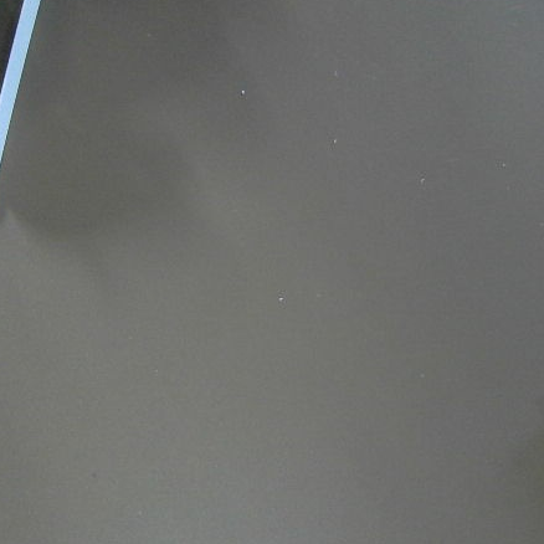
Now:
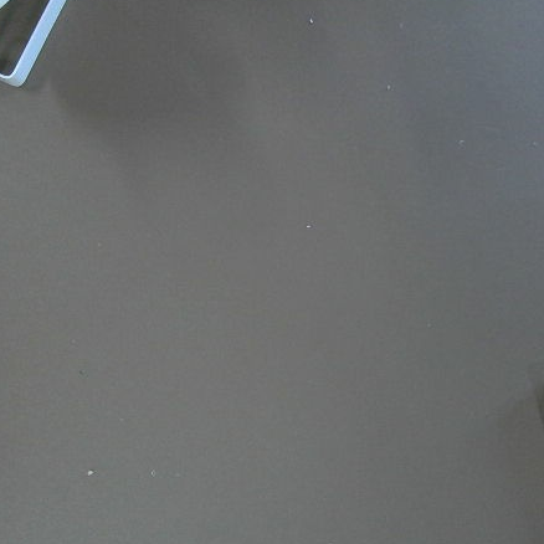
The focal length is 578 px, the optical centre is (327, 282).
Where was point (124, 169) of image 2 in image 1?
[94, 280]
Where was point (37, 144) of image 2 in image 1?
[12, 273]
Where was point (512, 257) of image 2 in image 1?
[499, 290]
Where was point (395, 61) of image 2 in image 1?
[337, 111]
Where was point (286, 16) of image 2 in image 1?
[218, 92]
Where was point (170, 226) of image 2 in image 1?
[148, 326]
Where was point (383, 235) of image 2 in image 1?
[357, 294]
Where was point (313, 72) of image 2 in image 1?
[256, 143]
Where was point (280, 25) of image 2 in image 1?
[213, 103]
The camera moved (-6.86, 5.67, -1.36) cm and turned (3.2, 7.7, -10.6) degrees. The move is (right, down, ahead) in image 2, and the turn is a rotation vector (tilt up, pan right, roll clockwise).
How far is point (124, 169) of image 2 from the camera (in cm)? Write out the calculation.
Same point in image 1: (94, 280)
Lens distortion: small
Corrected for the turn = (94, 280) rotated by (-3.2, -7.7, 10.6) degrees = (0, 260)
Shift in x = 0 − 124 = -124 px
Pixels from centre = 0 − 327 = -327 px
Depth = (focal length × move right − pixels from centre × move ahead) ÷ shift = (578 × (-6.86) − (-327) × (-1.36)) ÷ (-124) = (-3965.08 − 444.72) ÷ (-124) = -4409.8 ÷ (-124) = 35.6 cm
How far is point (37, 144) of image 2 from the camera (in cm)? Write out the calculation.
Same point in image 1: (12, 273)
Lens distortion: small
Corrected for the turn = (12, 273) rotated by (-3.2, -7.7, 10.6) degrees = (-91, 235)
Shift in x = -91 − 37 = -128 px
Pixels from centre = -91 − 327 = -418 px
Depth = (focal length × move right − pixels from centre × move ahead) ÷ shift = (578 × (-6.86) − (-418) × (-1.36)) ÷ (-128) = (-3965.08 − 568.48) ÷ (-128) = -4533.56 ÷ (-128) = 35.4 cm
